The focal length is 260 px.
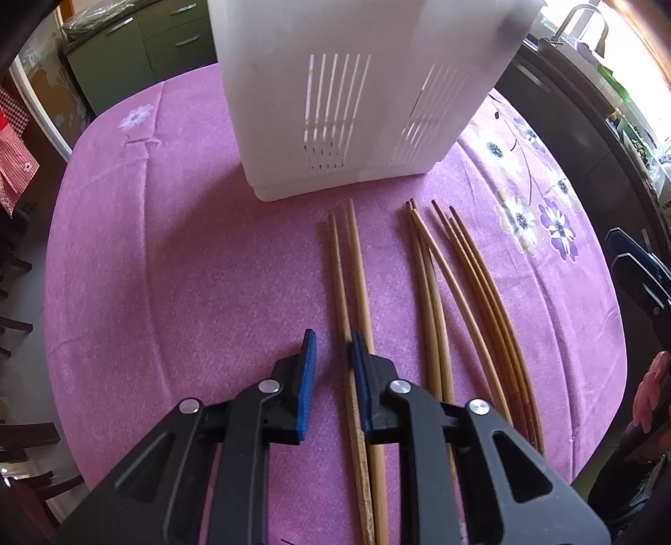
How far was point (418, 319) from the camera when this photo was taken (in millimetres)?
141

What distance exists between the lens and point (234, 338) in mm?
126

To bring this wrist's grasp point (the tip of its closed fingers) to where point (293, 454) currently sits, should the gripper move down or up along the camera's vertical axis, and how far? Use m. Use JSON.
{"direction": "down", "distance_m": 0.059}

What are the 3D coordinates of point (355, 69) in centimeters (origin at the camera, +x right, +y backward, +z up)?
(0.9, -7.5, 7.8)

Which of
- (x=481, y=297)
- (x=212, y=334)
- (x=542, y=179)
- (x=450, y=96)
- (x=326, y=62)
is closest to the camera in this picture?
(x=326, y=62)

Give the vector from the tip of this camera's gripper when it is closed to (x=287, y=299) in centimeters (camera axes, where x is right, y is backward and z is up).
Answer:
(-2.4, -0.5, 2.1)

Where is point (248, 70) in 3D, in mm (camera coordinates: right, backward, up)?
(-29, -64, 70)

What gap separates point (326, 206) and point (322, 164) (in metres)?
0.03

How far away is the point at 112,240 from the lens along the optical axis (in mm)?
132

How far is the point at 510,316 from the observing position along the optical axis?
149mm

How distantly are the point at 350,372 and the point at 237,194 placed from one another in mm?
126

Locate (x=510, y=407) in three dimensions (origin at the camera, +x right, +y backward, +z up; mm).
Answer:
(122, -128, -91)

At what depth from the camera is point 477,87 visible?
0.09m

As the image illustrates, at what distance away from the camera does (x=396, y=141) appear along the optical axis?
0.13 m

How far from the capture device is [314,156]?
0.12 metres

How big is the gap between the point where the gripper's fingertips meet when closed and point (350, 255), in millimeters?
51

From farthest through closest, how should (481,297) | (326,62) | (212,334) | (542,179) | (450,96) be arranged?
1. (542,179)
2. (481,297)
3. (212,334)
4. (450,96)
5. (326,62)

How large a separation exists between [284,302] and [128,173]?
0.17m

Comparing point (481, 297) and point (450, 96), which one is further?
point (481, 297)

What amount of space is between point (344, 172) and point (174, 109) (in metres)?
0.19

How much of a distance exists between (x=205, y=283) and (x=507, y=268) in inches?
8.03

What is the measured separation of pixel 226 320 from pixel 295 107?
109mm

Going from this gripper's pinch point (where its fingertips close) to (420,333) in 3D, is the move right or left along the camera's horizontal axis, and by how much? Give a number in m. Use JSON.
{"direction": "right", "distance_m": 0.050}

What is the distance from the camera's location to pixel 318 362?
128 millimetres

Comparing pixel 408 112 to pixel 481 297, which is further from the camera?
pixel 481 297

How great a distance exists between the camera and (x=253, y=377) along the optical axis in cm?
12.1

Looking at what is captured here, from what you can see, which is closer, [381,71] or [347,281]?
[381,71]
